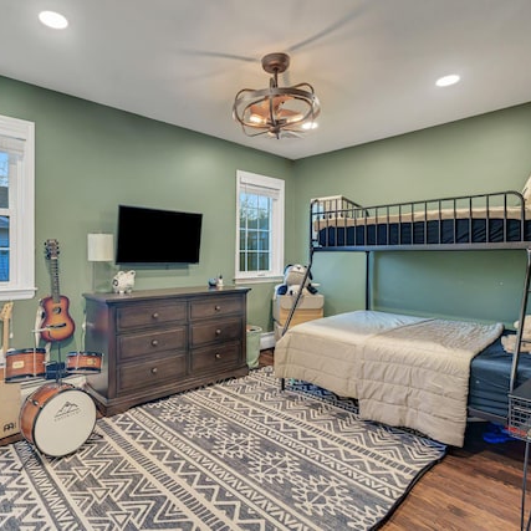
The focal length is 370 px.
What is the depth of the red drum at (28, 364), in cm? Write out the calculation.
Endpoints: (5, 364), (46, 364)
True size ≈ 26.1 cm
Size in pixels = 46 − 5 = 41 px
Distance from the camera = focal length × true size / size in pixels = 370 × 26.1 / 41 = 235.5 cm
